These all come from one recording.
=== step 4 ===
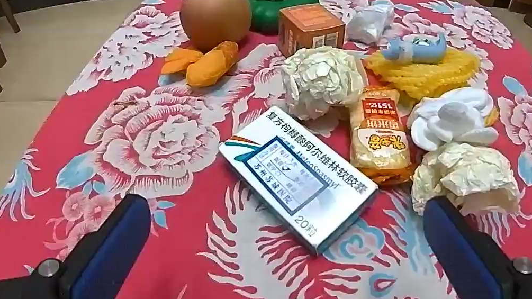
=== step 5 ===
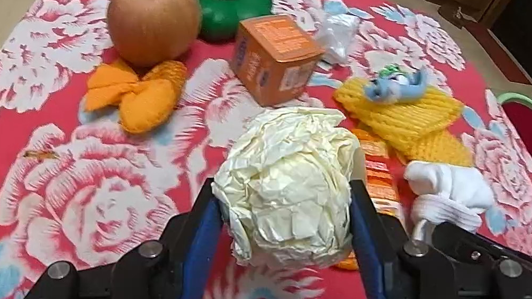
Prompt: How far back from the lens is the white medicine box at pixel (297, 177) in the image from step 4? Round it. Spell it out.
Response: eighteen centimetres

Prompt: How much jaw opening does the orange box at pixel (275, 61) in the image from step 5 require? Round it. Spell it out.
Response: seven centimetres

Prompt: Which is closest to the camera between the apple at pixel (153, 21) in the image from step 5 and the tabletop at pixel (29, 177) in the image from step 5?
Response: the tabletop

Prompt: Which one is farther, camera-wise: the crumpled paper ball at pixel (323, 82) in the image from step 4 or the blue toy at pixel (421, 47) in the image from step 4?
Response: the blue toy

